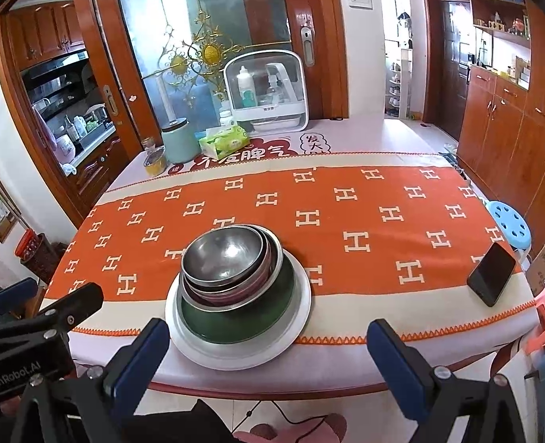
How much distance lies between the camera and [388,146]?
0.669 metres

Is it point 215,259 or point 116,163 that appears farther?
point 116,163

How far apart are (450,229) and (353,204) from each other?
21.7 centimetres

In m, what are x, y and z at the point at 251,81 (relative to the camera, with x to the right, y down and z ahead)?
(-0.065, -0.470, 0.714)

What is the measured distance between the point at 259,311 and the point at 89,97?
270.2cm

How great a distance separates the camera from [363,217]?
0.455 m

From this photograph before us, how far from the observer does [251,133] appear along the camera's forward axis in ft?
2.664

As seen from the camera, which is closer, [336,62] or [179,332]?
[179,332]

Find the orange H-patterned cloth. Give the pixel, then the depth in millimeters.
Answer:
[347, 215], 464 millimeters

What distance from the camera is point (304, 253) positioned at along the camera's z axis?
0.411m

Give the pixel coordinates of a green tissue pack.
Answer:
(226, 140)

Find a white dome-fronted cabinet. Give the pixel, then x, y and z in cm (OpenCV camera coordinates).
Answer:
(267, 93), at (-1.4, -43.7, 74.0)

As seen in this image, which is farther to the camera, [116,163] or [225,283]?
[116,163]

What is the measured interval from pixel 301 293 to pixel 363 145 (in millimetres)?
543

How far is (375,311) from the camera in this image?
311 mm

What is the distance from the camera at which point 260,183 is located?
58.7cm

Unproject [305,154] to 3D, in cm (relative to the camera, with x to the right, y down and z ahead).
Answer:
(9.3, -19.5, 67.5)

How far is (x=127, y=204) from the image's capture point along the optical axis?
0.628 metres

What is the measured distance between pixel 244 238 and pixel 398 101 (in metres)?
3.424

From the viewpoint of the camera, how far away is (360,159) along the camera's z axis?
2.035ft
